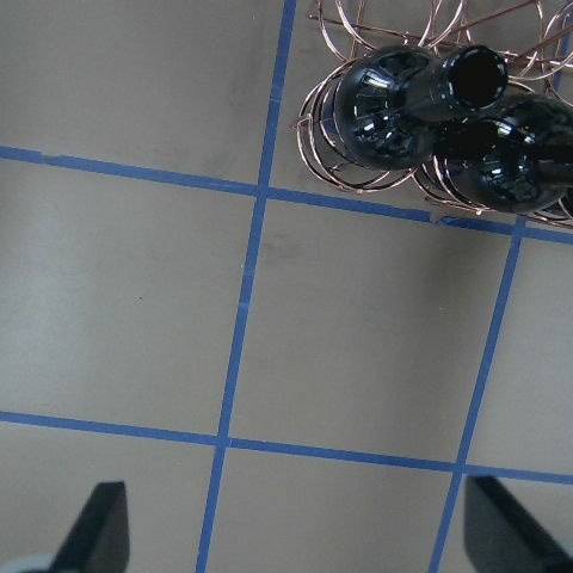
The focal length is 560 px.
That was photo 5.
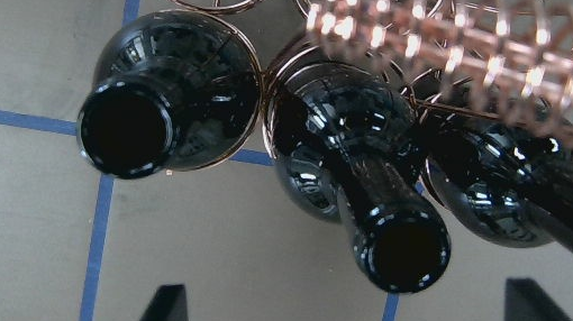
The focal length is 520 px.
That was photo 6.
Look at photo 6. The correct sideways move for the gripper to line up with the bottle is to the left.
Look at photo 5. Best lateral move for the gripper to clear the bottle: left.
